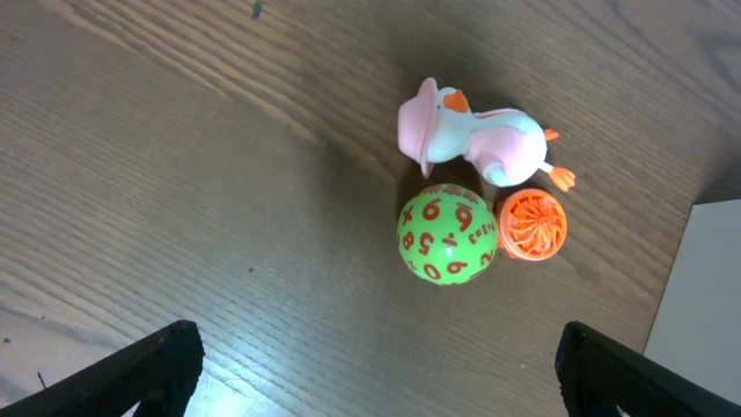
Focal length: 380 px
Determine the lateral and vertical displacement of the end effector required to align it with the duck in the gripper's own frame. I need it in cm. Digits only. Positive means right and down. +8.4, -0.4
Exercise: find the lateral displacement from the fingertips to the green ball. I need it in cm. Digits only. Use signs: + is right. +4.3
In the direction the gripper is pointing, how far off is the green ball, in cm? Digits only. 12.2
Tell me the distance from the viewpoint to the duck. I need it in cm. Digits only. 24.9
